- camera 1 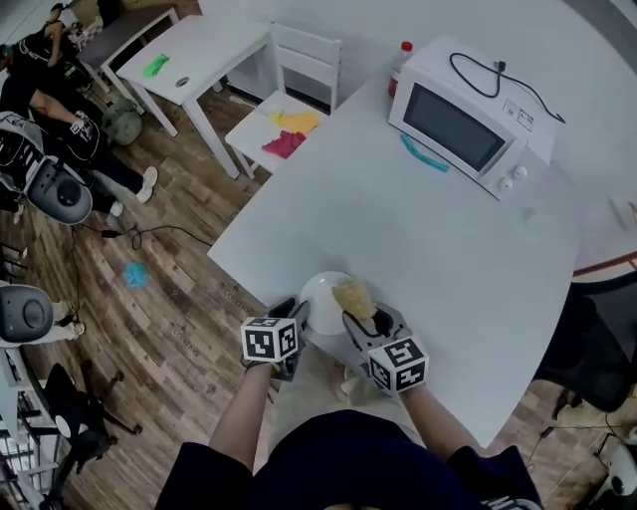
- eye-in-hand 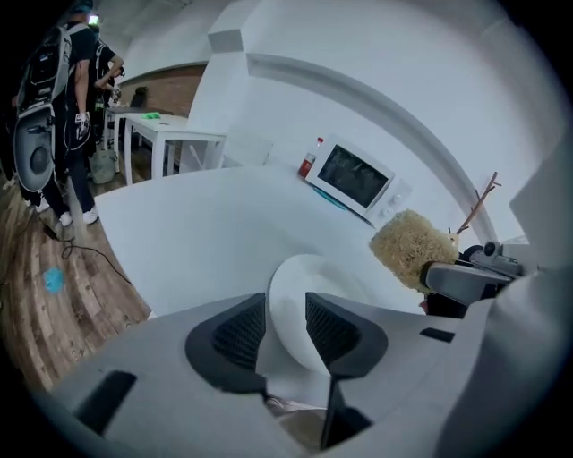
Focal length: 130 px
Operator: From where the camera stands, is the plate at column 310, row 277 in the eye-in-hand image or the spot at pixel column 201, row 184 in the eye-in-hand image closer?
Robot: The plate at column 310, row 277 in the eye-in-hand image
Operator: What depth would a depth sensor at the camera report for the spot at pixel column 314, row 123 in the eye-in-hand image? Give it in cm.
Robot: 83.9 cm
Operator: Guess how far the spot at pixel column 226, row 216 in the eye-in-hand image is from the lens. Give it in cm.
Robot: 19.5 cm
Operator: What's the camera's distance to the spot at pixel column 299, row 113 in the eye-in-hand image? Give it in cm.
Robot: 83.6 cm
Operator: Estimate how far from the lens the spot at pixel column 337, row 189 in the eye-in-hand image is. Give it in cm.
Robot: 56.6 cm
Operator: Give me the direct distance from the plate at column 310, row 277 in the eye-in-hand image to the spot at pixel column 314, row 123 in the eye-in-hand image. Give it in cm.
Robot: 108.6 cm
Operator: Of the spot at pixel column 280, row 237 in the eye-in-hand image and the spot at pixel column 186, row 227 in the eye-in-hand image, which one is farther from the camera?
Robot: The spot at pixel column 280, row 237 in the eye-in-hand image
